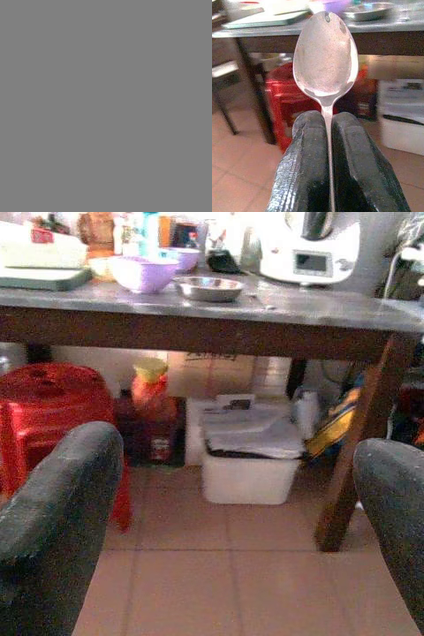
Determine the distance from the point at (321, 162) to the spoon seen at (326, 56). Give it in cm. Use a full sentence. The actual distance between the point at (321, 162) and the spoon seen at (326, 56) is close to 7.8 cm.
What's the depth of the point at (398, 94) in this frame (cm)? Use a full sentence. In this image, the depth of the point at (398, 94) is roughly 104.6 cm.
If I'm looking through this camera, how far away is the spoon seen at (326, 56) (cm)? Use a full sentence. From the viewpoint of this photo, the spoon seen at (326, 56) is 12.4 cm away.
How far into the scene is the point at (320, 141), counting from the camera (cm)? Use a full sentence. The depth of the point at (320, 141) is 7.2 cm.
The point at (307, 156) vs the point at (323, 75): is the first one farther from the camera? No
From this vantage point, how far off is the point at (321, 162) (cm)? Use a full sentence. The point at (321, 162) appears at a camera distance of 6.2 cm.
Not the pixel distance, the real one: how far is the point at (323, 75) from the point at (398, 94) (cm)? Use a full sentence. The estimated distance from the point at (398, 94) to the point at (323, 75) is 101.3 cm.
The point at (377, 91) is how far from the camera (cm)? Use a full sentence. Relative to the camera, the point at (377, 91) sits at a depth of 122.7 cm.
